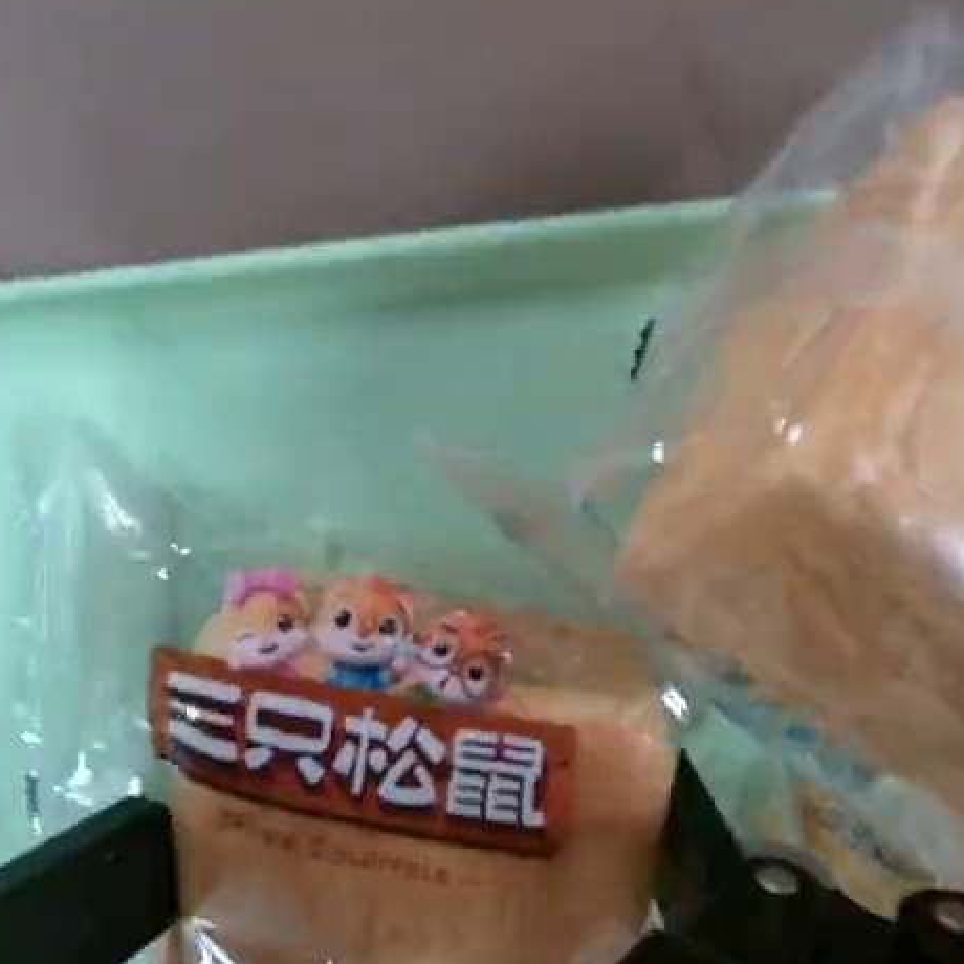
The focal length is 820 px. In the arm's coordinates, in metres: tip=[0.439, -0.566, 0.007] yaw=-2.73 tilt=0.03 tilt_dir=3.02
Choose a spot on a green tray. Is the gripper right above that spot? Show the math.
Green tray: at (275, 384)
Spot straight below the gripper: (406, 755)
Error right in the picture ≈ -0.024 m
Error up in the picture ≈ 0.070 m
Picture right, in the arm's axes = (cos(yaw), sin(yaw)) = (cos(-2.73), sin(-2.73)) = (-0.916, -0.400)
Picture up, in the arm's axes = (-sin(yaw), cos(yaw)) = (0.400, -0.916)
Move = error right × picture right + error up × picture up = -0.024 × (-0.916, -0.400) + 0.070 × (0.400, -0.916) = (0.050, -0.055) m
New position = tip + move = (0.439, -0.566) + (0.050, -0.055) = (0.489, -0.621) m
Length of the move = √(0.050² + (-0.055)²) = 0.074 m
Lined up (within 0.02 m)? 0.074 ≥ 0.02, so no
